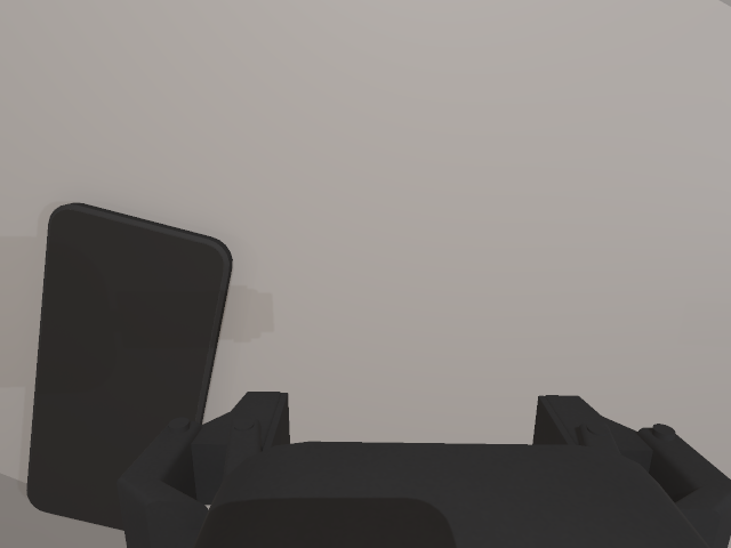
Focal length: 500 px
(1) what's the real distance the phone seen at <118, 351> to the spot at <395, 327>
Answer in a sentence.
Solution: I'd say 125 millimeters.
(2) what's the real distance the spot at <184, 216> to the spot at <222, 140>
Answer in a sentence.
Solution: I'd say 37 millimeters.
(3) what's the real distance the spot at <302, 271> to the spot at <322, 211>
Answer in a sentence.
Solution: I'd say 28 millimeters.
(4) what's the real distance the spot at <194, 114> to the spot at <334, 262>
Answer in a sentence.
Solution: I'd say 83 millimeters.
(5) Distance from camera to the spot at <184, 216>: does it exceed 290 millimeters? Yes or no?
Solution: No.
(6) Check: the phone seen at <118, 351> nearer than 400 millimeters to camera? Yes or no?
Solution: Yes.
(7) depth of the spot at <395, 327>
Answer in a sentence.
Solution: The camera is 226 millimeters from the spot at <395, 327>.
